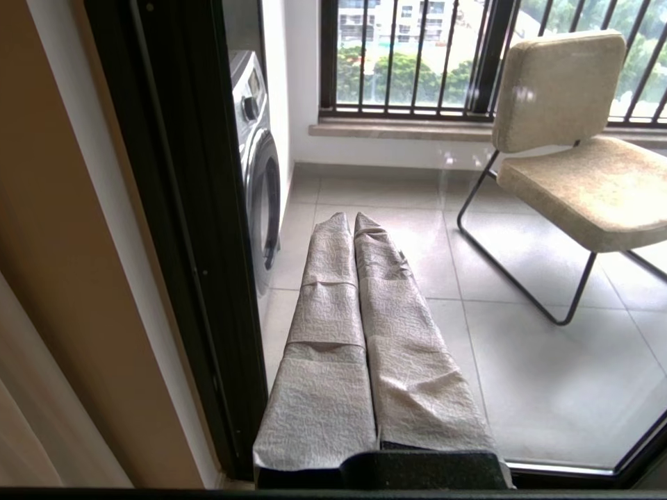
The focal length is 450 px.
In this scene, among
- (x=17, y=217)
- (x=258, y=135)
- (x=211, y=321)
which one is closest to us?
(x=17, y=217)

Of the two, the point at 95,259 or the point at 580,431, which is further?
the point at 580,431

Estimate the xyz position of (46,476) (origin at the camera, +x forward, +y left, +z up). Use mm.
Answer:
(674, 446, -353)

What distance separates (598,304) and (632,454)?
2.491 feet

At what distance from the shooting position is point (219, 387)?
90.9 centimetres

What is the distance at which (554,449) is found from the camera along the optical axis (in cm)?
126.2

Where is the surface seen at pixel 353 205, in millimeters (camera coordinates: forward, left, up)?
(2072, -82, 194)

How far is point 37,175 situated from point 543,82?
64.04 inches

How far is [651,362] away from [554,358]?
0.984 feet

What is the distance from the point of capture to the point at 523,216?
80.25 inches

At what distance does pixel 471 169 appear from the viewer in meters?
2.267

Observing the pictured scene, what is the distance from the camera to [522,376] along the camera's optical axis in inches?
56.94

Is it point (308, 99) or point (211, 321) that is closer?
point (211, 321)

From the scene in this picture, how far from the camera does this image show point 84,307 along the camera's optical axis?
594 mm

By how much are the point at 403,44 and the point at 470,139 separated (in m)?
0.532

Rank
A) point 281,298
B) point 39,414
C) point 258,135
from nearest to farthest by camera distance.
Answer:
point 39,414 → point 258,135 → point 281,298

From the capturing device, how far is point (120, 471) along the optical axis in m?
0.820

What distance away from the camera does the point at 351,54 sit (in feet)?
6.738

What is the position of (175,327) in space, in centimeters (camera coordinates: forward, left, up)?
(73.0, 26.0, -12.8)

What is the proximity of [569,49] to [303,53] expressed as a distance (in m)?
1.009

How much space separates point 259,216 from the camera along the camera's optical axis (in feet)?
3.922

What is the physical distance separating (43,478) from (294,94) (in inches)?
69.02

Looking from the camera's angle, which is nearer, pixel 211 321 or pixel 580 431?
pixel 211 321
